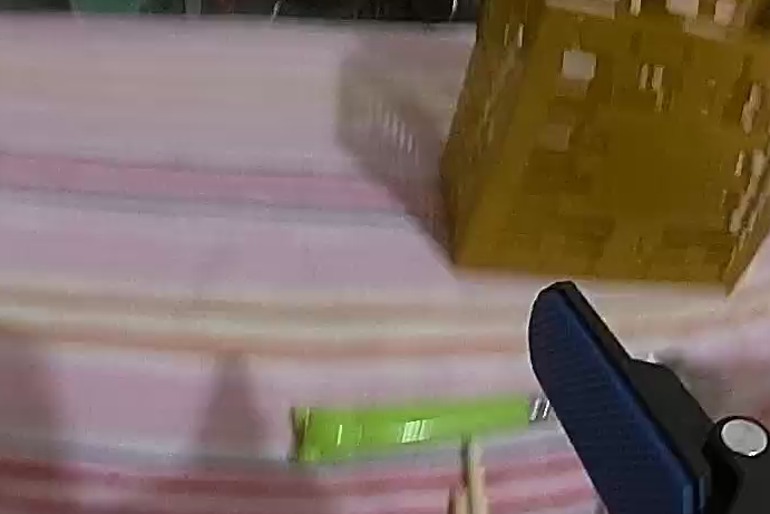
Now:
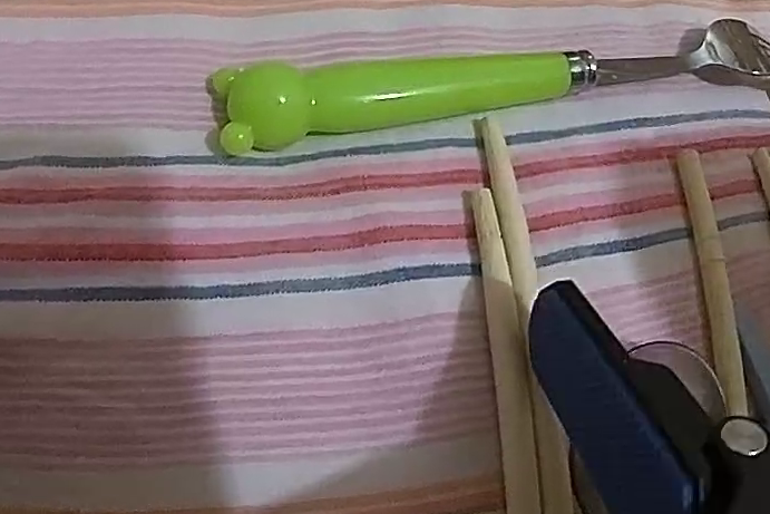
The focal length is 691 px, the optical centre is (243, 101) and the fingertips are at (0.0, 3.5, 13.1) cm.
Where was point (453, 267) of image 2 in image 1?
out of view
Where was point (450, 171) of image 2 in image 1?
[443, 473]
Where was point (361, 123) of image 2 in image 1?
[390, 444]
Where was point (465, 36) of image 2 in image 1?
[466, 380]
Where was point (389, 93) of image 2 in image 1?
[411, 427]
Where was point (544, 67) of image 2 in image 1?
[517, 407]
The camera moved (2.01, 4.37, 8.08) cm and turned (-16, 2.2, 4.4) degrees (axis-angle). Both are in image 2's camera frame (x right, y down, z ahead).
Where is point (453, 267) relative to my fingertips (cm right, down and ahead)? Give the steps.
In image 1: out of view, so can't triangulate
Depth by eye ≈ 12.6 cm
Right of the camera ≈ 4.1 cm
Down from the camera ≈ 3.2 cm
Offset = (right, down, depth) − fingertips = (4.1, 3.2, 12.6) − (0.0, 3.5, 13.1) = (4.1, -0.3, -0.5) cm
Would the fingertips close on that exact spot? maybe
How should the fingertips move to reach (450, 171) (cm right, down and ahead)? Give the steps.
In image 1: (443, 473)
Lens distortion: too large to triangulate
Depth by eye ≈ 14.0 cm
Right of the camera ≈ 4.4 cm
Down from the camera ≈ 1.5 cm
Offset = (right, down, depth) − fingertips = (4.4, 1.5, 14.0) − (0.0, 3.5, 13.1) = (4.4, -2.0, 0.9) cm
Would the fingertips close on that exact spot? maybe
